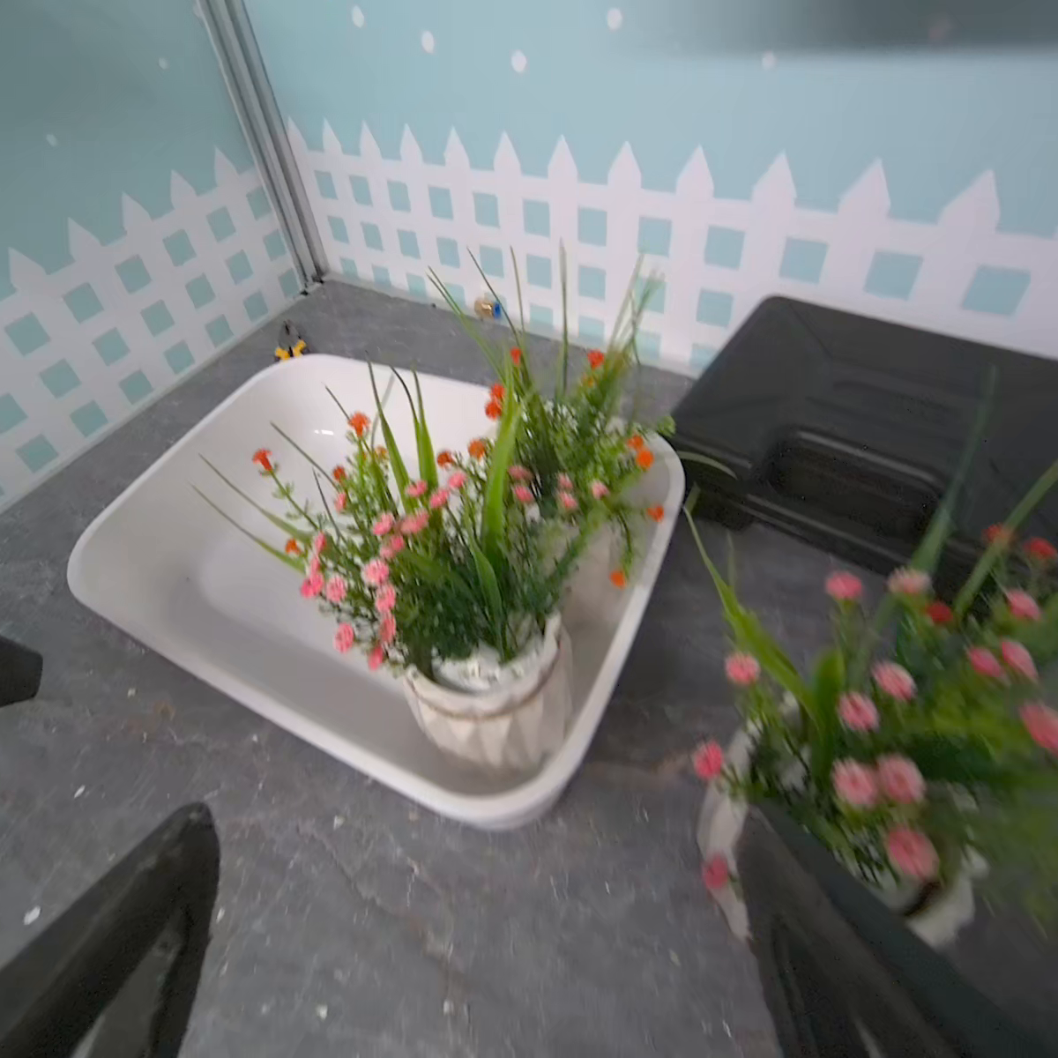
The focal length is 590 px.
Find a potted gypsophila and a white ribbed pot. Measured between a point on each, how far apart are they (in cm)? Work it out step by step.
Potted gypsophila: at (909, 733), depth ≈ 17.6 cm
White ribbed pot: at (497, 729), depth ≈ 28.1 cm
Difference in the image plane ≈ 12.4 cm
Depth difference = 28.1 - 17.6 = 10.5 cm
Distance = sqrt(difference in the image plane^2 + depth difference^2) = sqrt(12.4^2 + 10.5^2) = 16.2 cm
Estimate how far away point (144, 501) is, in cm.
42.6
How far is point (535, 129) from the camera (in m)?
0.527
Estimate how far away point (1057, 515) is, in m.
0.305
